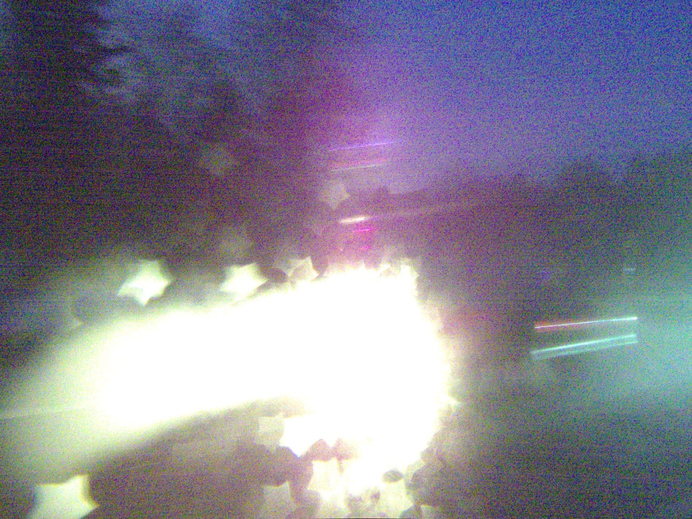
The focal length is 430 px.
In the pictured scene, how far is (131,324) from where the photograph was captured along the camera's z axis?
9.50 metres

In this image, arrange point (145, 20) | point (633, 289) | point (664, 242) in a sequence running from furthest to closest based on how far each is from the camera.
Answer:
point (664, 242) → point (633, 289) → point (145, 20)

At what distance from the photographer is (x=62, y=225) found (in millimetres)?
14485

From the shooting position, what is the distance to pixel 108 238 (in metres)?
14.9

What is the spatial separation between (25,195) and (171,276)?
4.90 m

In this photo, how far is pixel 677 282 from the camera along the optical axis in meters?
20.9

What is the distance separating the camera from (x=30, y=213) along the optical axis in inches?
554

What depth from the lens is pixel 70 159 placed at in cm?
1651

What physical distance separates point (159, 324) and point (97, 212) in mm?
5541

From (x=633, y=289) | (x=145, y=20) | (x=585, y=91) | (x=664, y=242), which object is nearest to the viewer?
(x=585, y=91)

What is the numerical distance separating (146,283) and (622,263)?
44579mm

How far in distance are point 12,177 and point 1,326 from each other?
7.57 meters

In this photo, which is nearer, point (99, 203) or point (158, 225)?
point (99, 203)

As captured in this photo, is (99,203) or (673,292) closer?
(99,203)

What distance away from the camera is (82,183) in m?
15.7

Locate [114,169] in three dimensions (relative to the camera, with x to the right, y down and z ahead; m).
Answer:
(-8.71, -3.27, 16.55)

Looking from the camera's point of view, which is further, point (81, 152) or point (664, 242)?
point (664, 242)

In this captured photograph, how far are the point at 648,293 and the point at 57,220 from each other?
23.3m

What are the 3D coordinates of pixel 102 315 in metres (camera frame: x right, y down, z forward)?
(-6.38, 1.41, 11.52)

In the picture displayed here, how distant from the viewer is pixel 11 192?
1329cm

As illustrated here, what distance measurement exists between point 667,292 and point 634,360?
58.6 ft

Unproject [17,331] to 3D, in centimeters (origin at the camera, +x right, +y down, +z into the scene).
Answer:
(-618, 131, 834)

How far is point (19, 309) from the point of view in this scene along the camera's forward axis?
11.0m
